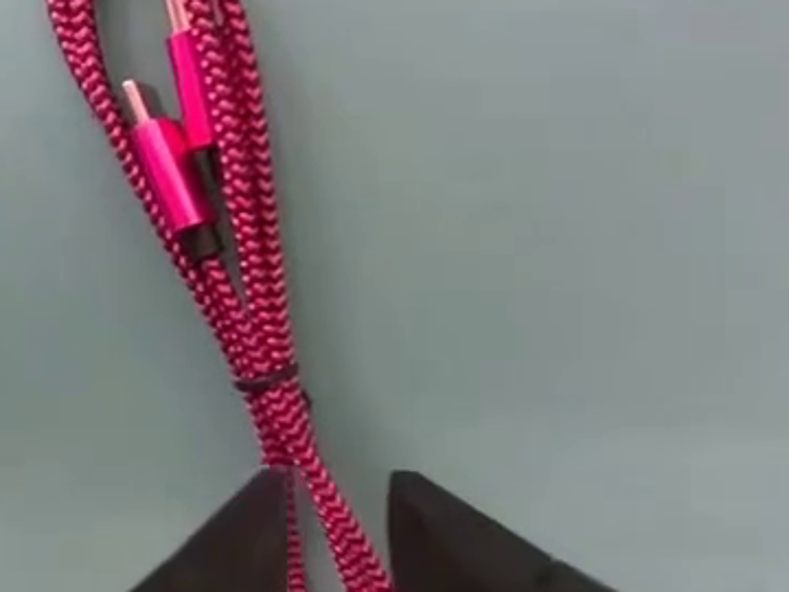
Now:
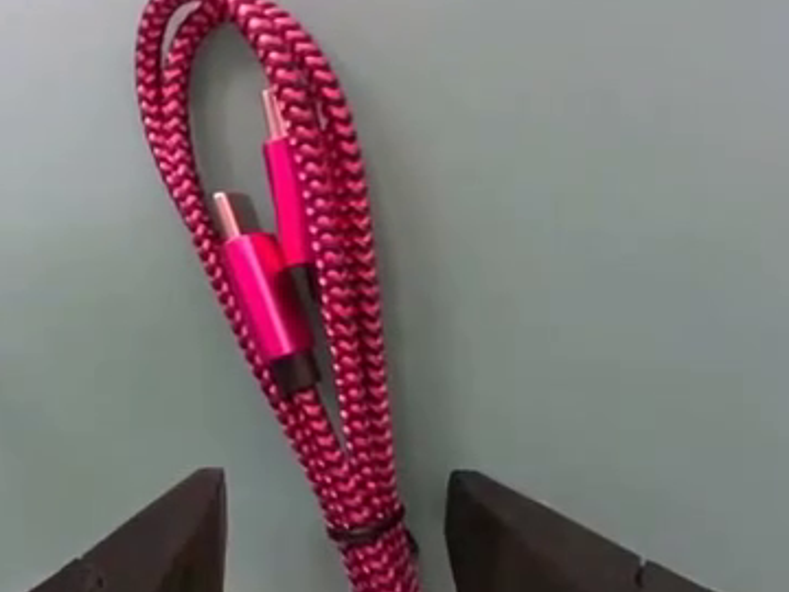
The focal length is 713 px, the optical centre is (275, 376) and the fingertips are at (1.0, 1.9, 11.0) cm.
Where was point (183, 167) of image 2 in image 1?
[91, 59]
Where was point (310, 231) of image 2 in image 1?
[212, 114]
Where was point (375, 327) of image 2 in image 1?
[271, 202]
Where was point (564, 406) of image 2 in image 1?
[433, 276]
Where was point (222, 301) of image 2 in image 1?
[133, 182]
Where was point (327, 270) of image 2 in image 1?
[228, 149]
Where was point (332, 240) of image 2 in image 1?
[231, 122]
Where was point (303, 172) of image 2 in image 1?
[205, 60]
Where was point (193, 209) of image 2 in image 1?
[103, 98]
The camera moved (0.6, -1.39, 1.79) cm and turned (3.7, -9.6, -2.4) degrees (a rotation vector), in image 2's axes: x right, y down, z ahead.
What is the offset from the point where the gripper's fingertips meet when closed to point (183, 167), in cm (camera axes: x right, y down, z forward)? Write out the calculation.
Same point in image 1: (91, 59)
Lens distortion: small
Corrected for the turn = (91, 59) rotated by (-3.7, 9.6, 2.4) degrees = (229, 116)
Parallax in y = 116 − 167 = -51 px
Pixels from centre = 116 − 376 = -260 px
Depth = (focal length × move down − pixels from centre × move ahead) / parallax = (713 × (-1.39) − (-260) × 1.79) / (-51) = (-991.07 − (-465.4)) / (-51) = -525.67 / (-51) = 10.3 cm
Right of the camera = (x − centre x) × depth / focal length = (183 − 275) × 10.3 / 713 = -1.3 cm
Down from the camera = (y − centre y) × depth / focal length = (167 − 376) × 10.3 / 713 = -3.0 cm
From the fingertips = (right, down, depth) − fingertips = (-1.3, -3.0, 10.3) − (1.0, 1.9, 11.0) = (-2.3, -4.9, -0.7) cm
If I closed now, would that point be between the fingertips? no
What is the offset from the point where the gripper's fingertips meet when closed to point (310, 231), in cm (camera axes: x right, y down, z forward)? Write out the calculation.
Same point in image 1: (212, 114)
Lens distortion: small
Corrected for the turn = (212, 114) rotated by (-3.7, 9.6, 2.4) degrees = (342, 165)
Parallax in y = 165 − 231 = -66 px
Pixels from centre = 165 − 376 = -211 px
Depth = (focal length × move down − pixels from centre × move ahead) / parallax = (713 × (-1.39) − (-211) × 1.79) / (-66) = (-991.07 − (-377.69)) / (-66) = -613.38 / (-66) = 9.3 cm
Right of the camera = (x − centre x) × depth / focal length = (310 − 275) × 9.3 / 713 = 0.5 cm
Down from the camera = (y − centre y) × depth / focal length = (231 − 376) × 9.3 / 713 = -1.9 cm
From the fingertips = (right, down, depth) − fingertips = (0.5, -1.9, 9.3) − (1.0, 1.9, 11.0) = (-0.5, -3.8, -1.7) cm
If I closed now, would that point be between the fingertips? no
